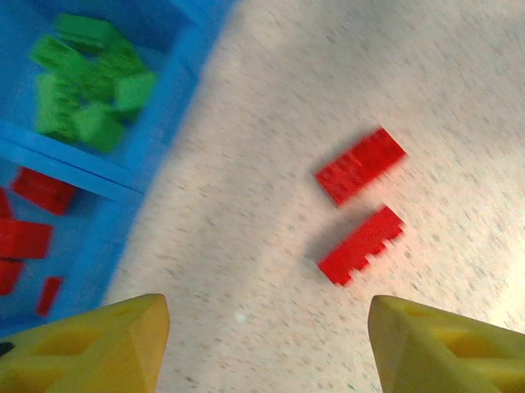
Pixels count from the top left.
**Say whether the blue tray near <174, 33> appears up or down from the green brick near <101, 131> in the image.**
up

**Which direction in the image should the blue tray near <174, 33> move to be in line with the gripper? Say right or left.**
right

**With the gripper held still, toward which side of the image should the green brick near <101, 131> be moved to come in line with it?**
right

